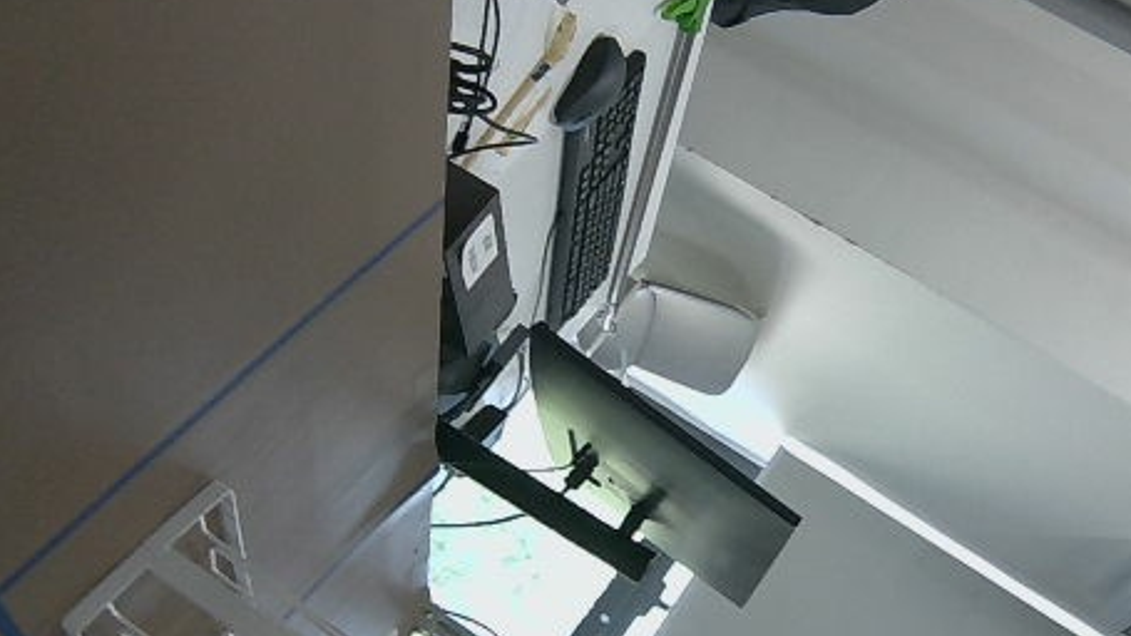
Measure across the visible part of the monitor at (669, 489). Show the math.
True size ≈ 31.2 cm
Opposite edges: (535, 395), (771, 561)
Size in pixels = √((771 - 535)² + (561 - 395)²) = 289 px
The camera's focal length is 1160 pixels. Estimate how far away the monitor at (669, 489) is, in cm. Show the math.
Distance from the camera = focal length × true size / size in pixels = 1160 × 31.2 / 289 = 125.2 cm
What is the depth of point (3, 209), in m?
0.48
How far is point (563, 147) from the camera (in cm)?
129.9
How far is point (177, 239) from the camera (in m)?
0.60
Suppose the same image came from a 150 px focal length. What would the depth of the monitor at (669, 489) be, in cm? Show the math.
Distance from the camera = focal length × true size / size in pixels = 150 × 31.2 / 289 = 16.2 cm
